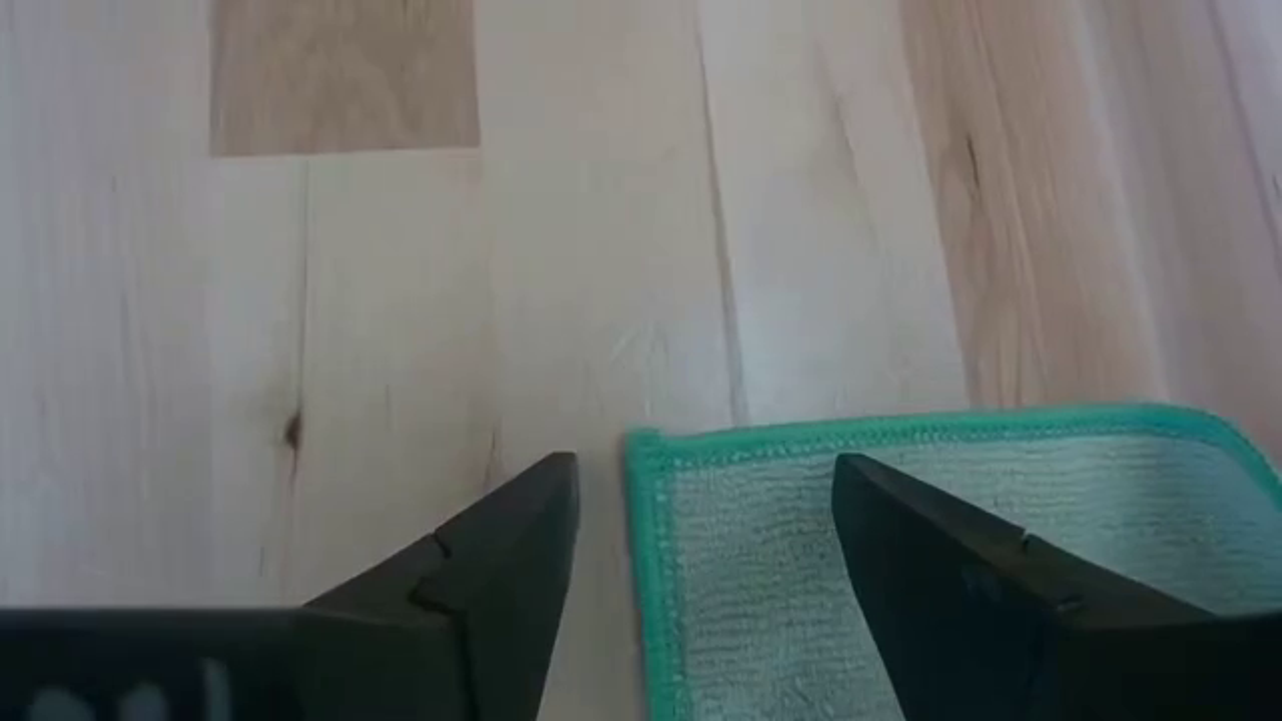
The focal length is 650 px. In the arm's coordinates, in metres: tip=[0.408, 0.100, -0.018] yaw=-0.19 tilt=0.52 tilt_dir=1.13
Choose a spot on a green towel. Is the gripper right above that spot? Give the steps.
Green towel: pixel (1136, 483)
Going straight down, the gripper lands at: (706, 475)
Error right in the picture ~ 0.075 m
Error up in the picture ~ -0.001 m
Picture right, in the arm's axes = (cos(yaw), sin(yaw)) = (cos(-0.19), sin(-0.19)) = (0.982, -0.189)
Picture up, in the arm's axes = (-sin(yaw), cos(yaw)) = (0.189, 0.982)
Move = error right * picture right + error up * picture up = 0.075 * (0.982, -0.189) + (-0.001) * (0.189, 0.982) = (0.073, -0.015) m
Target = tip + move = (0.408, 0.100) + (0.073, -0.015) = (0.481, 0.085) m
Distance to move = sqrt(0.073**2 + (-0.015)**2) = 0.075 m
Lined up (within 0.02 m)? 0.075 >= 0.02, so no
